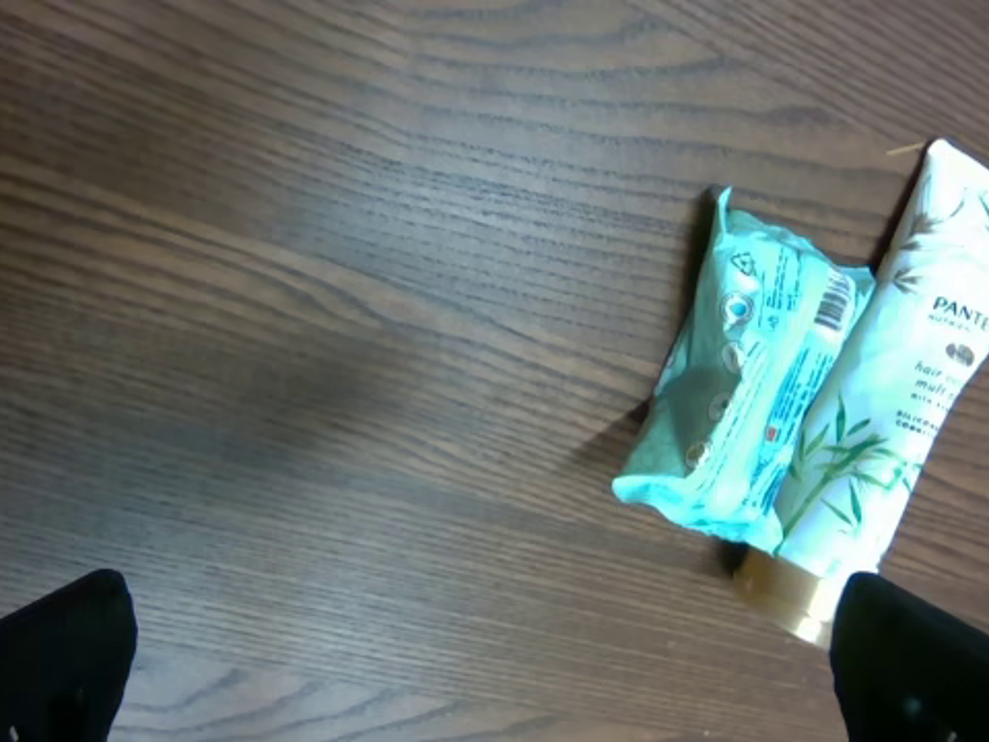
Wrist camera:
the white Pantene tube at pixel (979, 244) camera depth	27.5 centimeters
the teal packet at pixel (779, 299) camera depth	24.6 centimeters
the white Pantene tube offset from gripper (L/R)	21.1 centimeters to the right
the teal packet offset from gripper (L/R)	11.3 centimeters to the right
